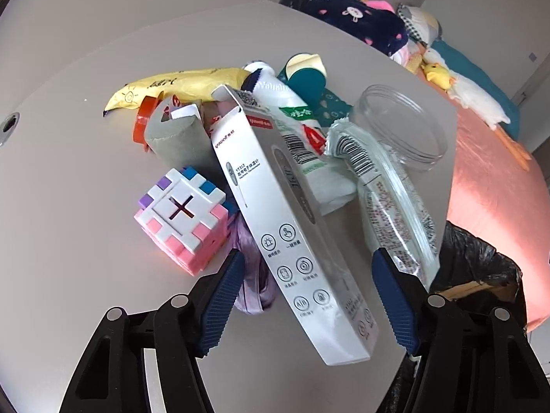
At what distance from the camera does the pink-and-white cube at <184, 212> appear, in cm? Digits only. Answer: 9.8
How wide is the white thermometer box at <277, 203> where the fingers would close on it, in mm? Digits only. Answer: 34
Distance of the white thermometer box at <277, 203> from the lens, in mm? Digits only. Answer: 105
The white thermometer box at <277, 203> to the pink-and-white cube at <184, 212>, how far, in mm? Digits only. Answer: 43
